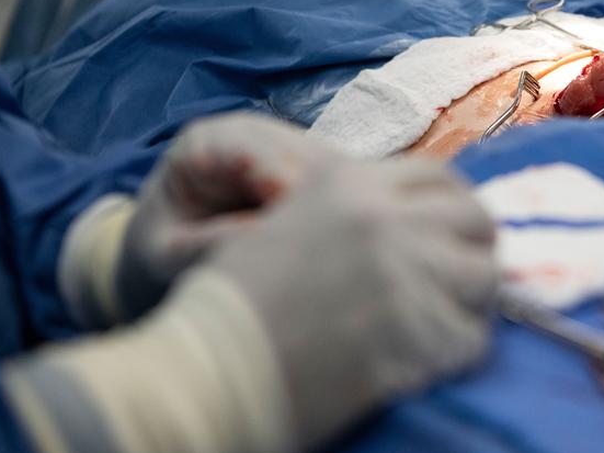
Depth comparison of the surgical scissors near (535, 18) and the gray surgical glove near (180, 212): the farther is the surgical scissors.
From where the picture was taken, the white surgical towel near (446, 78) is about 136 cm away.
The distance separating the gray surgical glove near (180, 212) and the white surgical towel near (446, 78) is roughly 45 cm.
